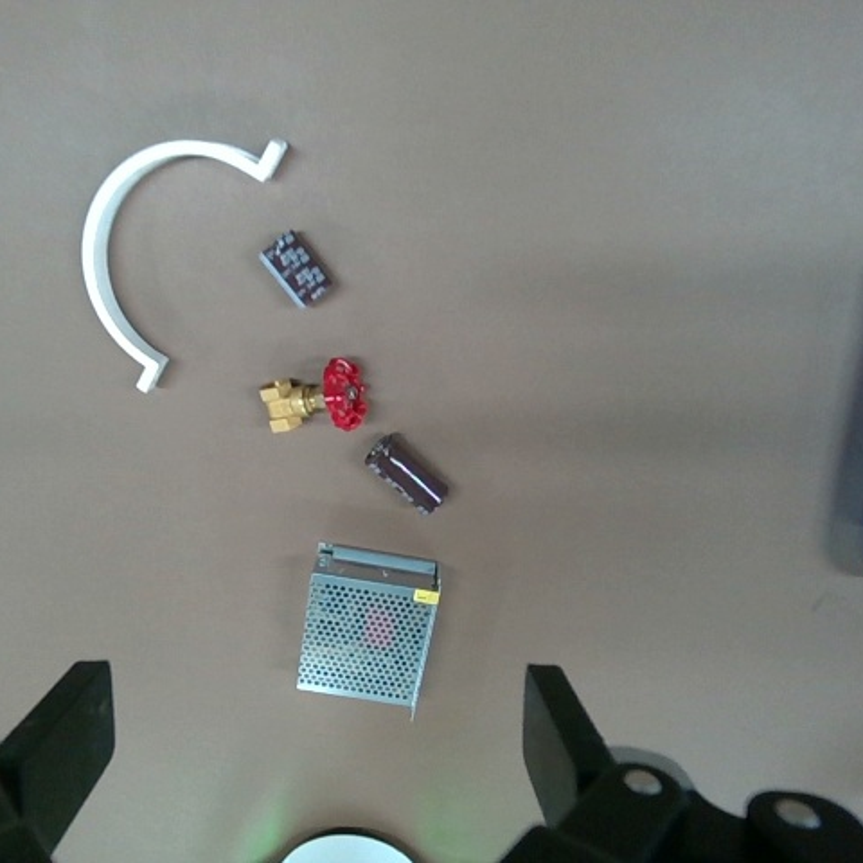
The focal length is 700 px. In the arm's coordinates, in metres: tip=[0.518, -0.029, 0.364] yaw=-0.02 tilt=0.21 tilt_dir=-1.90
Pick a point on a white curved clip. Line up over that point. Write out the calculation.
White curved clip: at (137, 166)
Spot straight below the gripper: (378, 382)
Error right in the picture ≈ -0.158 m
Error up in the picture ≈ 0.155 m
Picture right, in the arm's axes = (cos(yaw), sin(yaw)) = (cos(-0.02), sin(-0.02)) = (1.000, -0.020)
Picture up, in the arm's axes = (-sin(yaw), cos(yaw)) = (0.020, 1.000)
Move = error right × picture right + error up × picture up = -0.158 × (1.000, -0.020) + 0.155 × (0.020, 1.000) = (-0.155, 0.158) m
New position = tip + move = (0.518, -0.029) + (-0.155, 0.158) = (0.363, 0.129) m
Distance to move = √((-0.155)² + 0.158²) = 0.221 m
Lined up before the move (within 0.02 m)? 0.221 ≥ 0.02, so no
